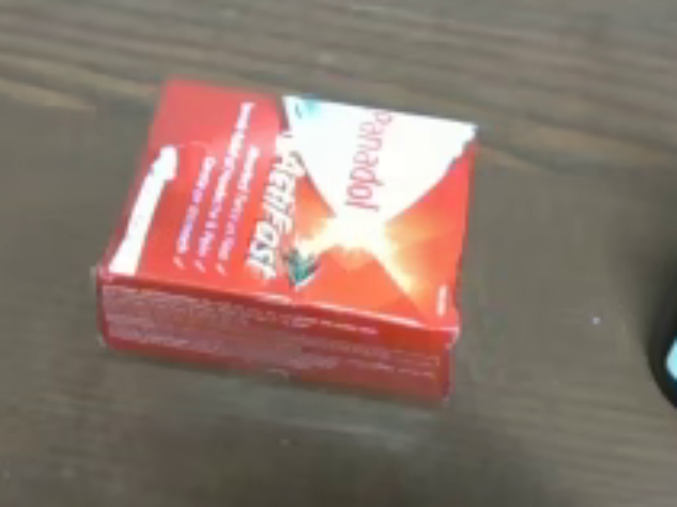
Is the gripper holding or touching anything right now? No, the gripper doesn't appear to be holding or touching anything.
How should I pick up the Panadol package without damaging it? Grip it gently by its opposite sides so the thin walls don't get crushed.
How far away does the surface at (36, 24) sit from the point where this was shot (inches)? Number only. 13.5
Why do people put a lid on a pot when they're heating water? A lid traps heat and steam, so the water boils sooner and less energy is wasted.
I want to know how far the red box at (287, 239) is from the camera. (Unit: inches) Number only. 9.8
The surface at (611, 405) — depth (inches)? Number only. 10.3
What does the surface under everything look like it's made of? Dark brown wood or a wood-look material
the surface at (370, 415) or the surface at (668, 219) nearer to camera surface at (370, 415)
